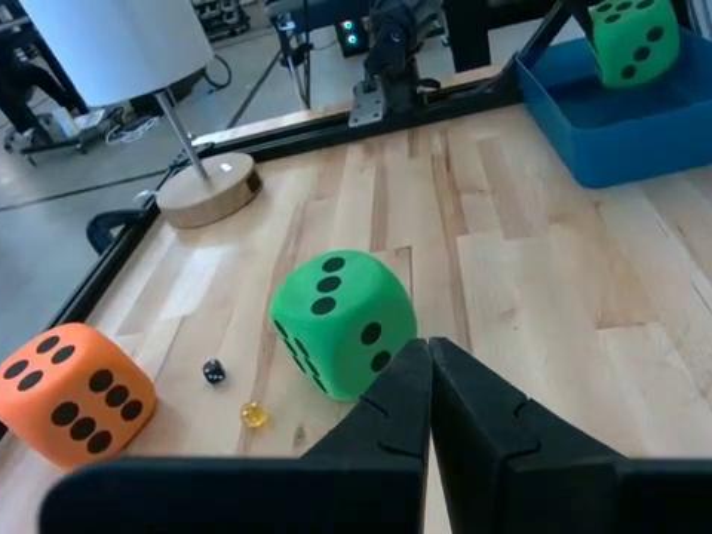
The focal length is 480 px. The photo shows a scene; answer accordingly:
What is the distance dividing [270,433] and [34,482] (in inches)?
7.47

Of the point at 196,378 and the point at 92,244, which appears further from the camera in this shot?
the point at 92,244

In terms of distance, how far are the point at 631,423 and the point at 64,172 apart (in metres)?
4.452

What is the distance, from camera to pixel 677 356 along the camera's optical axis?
298 mm

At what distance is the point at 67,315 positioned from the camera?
1.701 ft

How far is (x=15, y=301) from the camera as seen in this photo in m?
2.543

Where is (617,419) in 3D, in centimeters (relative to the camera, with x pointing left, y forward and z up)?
(-15.8, 27.8, -9.2)

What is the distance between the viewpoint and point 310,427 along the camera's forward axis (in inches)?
13.42

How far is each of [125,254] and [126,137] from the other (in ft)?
13.449

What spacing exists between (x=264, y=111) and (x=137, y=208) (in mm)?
3003

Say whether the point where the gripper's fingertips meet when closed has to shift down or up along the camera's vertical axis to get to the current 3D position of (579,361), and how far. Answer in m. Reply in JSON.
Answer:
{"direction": "down", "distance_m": 0.044}

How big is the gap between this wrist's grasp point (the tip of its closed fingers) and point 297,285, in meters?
0.238

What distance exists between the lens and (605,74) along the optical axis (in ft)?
1.743

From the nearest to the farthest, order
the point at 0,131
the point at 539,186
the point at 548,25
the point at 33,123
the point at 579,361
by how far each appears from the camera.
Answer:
the point at 579,361, the point at 539,186, the point at 548,25, the point at 33,123, the point at 0,131

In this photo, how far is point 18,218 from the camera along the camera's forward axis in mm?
3419

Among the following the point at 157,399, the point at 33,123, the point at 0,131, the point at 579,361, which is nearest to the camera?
the point at 579,361

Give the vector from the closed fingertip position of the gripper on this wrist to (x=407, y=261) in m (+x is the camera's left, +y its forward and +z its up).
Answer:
(-0.032, 0.346, 0.025)

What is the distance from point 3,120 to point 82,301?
5.607m

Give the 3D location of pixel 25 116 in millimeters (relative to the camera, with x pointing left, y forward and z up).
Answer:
(2636, 3992, 1205)

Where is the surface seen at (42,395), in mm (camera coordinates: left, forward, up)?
(207, 328, -85)

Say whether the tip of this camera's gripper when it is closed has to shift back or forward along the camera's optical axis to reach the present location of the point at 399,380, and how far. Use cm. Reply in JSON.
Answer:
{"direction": "back", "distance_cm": 2.8}

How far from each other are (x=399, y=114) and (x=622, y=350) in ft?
1.554

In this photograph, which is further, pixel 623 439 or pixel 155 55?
pixel 155 55

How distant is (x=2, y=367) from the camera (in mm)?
365

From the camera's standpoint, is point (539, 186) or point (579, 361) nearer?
point (579, 361)

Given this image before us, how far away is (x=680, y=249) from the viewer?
1.200 ft

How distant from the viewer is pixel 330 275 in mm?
338
